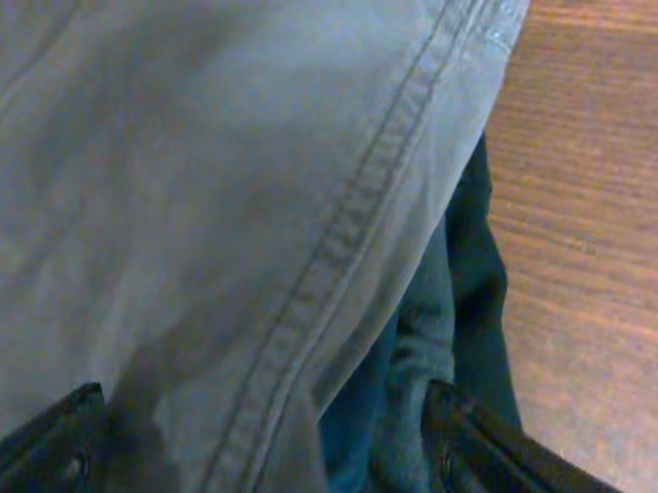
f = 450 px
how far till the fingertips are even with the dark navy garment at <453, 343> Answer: 4.7 centimeters
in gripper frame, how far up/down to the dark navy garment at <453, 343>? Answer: down by 2.0 centimeters
